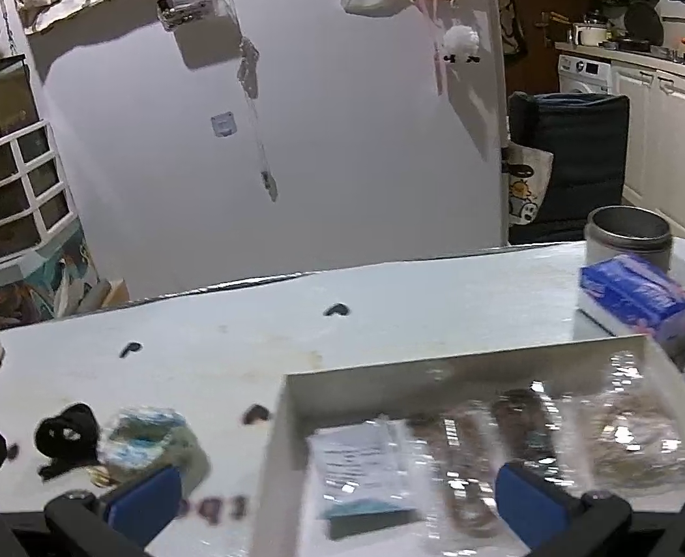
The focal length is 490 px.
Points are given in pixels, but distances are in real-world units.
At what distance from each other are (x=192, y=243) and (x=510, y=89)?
262.2 cm

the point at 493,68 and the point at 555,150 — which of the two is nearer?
the point at 493,68

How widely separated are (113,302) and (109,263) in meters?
0.126

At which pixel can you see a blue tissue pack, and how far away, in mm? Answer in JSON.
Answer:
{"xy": [632, 286], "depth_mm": 415}

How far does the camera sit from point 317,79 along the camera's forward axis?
1.091 metres

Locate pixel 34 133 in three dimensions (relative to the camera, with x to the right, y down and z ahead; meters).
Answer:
(-0.779, -0.401, 1.026)

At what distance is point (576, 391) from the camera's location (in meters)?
0.381

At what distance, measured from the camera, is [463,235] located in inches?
50.64

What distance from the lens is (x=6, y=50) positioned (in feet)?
3.188

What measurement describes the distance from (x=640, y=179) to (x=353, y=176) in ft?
5.929

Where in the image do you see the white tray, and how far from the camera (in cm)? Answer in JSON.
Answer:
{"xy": [280, 416], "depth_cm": 36.0}

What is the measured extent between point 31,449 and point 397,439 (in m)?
0.386

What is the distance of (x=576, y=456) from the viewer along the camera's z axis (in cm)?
31.4

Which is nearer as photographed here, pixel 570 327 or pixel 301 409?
pixel 301 409

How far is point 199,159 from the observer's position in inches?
46.50

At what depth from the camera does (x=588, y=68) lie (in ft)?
7.791

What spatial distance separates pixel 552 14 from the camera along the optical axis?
2675 millimetres

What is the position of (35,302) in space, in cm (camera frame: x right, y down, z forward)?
(-72.7, 3.3, 98.6)

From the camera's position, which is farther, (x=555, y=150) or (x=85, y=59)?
(x=555, y=150)
